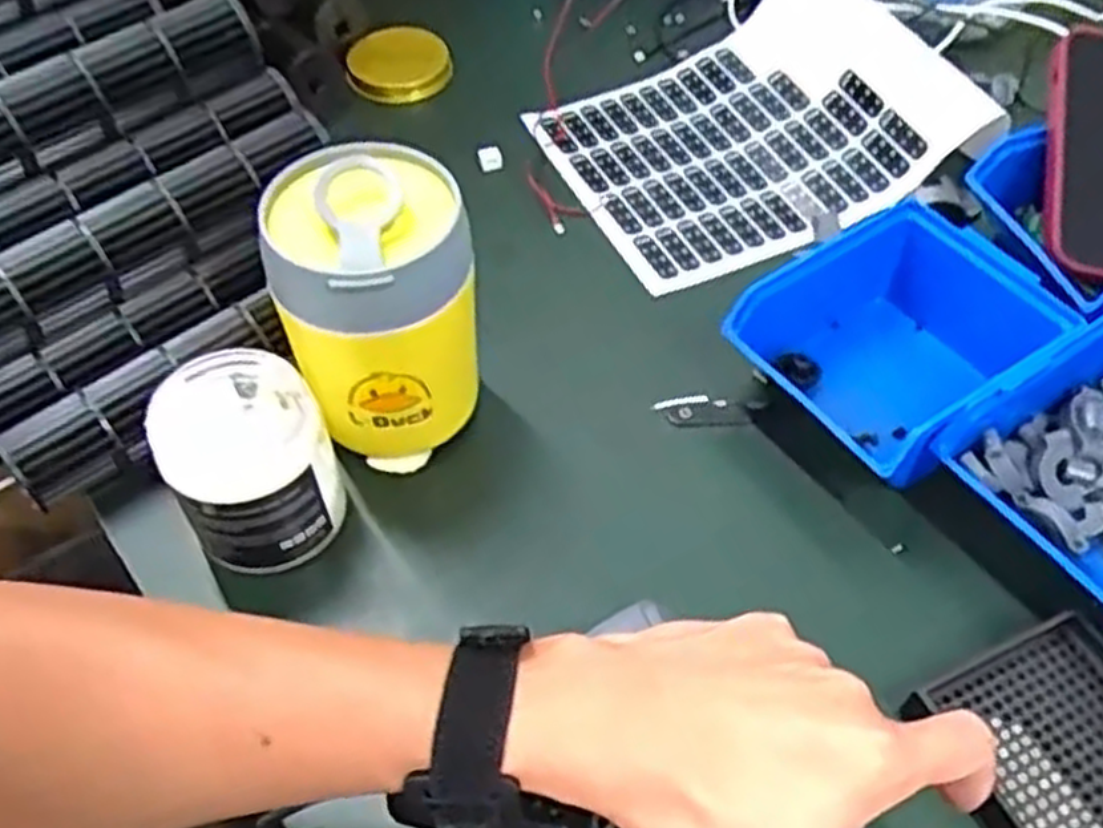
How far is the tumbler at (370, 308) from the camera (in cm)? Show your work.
Endpoints: (347, 142), (414, 473)
Physical size ≈ 16.3 cm
Size in the image = √((414 - 347)² + (473 - 142)²) = 338 px
Focal length ≈ 1030 px
Distance = focal length · physical size / size in the image = 1030 · 16.3 / 338 = 49.7 cm
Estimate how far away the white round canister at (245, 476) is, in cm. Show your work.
Endpoints: (198, 358), (301, 566)
Physical size ≈ 10.8 cm
Size in the image = √((301 - 198)² + (566 - 358)²) = 232 px
Distance = focal length · physical size / size in the image = 1030 · 10.8 / 232 = 47.9 cm
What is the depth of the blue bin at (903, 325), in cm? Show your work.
Endpoints: (807, 414), (983, 240)
Physical size ≈ 12.5 cm
Size in the image = √((983 - 807)² + (414 - 240)²) = 247 px
Distance = focal length · physical size / size in the image = 1030 · 12.5 / 247 = 52.1 cm
